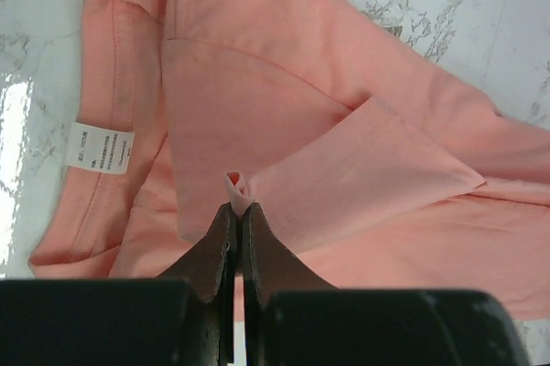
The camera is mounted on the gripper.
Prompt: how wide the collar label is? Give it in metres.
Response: about 0.033 m

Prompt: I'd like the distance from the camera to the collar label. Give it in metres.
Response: about 0.219 m

